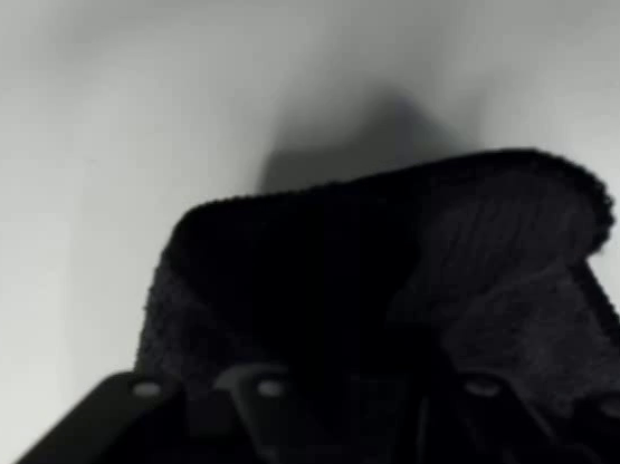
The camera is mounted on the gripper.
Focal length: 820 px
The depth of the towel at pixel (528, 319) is 16.3 centimeters.
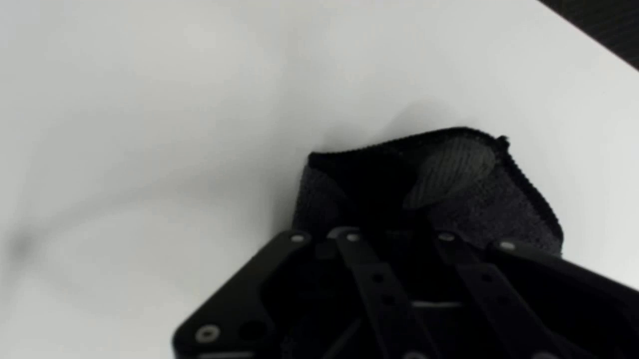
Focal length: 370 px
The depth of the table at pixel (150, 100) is 17.3 centimeters.
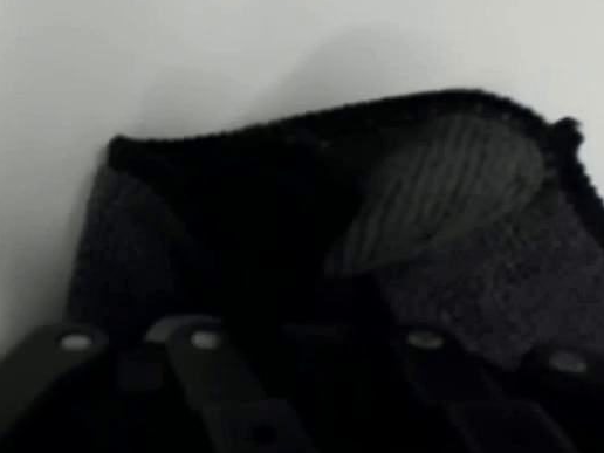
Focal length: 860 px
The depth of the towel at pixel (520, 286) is 16.6 centimeters.
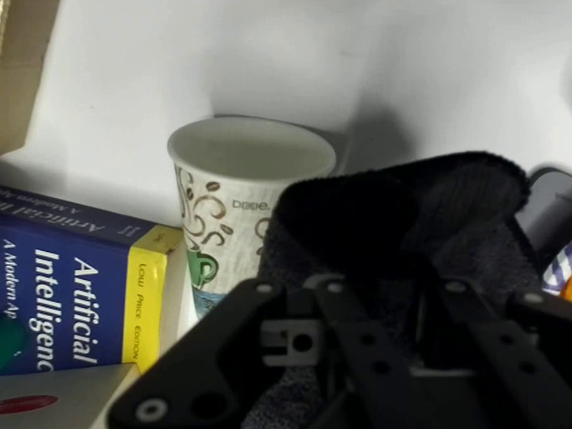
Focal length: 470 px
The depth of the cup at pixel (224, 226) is 23.3 centimeters.
